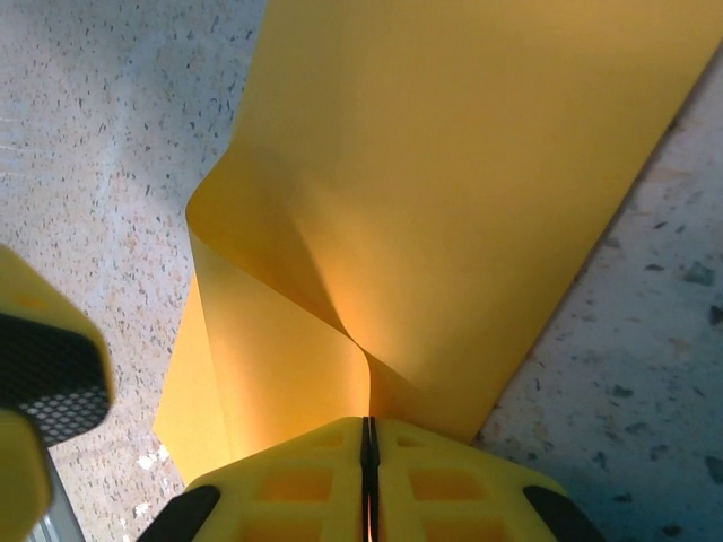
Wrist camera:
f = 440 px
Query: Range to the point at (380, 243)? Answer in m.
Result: 0.09 m.
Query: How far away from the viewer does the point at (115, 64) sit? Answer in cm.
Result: The point at (115, 64) sits about 17 cm away.
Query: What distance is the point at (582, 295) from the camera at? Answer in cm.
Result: That's 7 cm.
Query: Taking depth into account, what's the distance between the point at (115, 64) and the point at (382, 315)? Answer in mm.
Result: I get 152 mm.
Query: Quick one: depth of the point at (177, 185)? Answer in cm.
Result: That's 14 cm.
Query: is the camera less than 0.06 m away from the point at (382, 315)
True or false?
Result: false
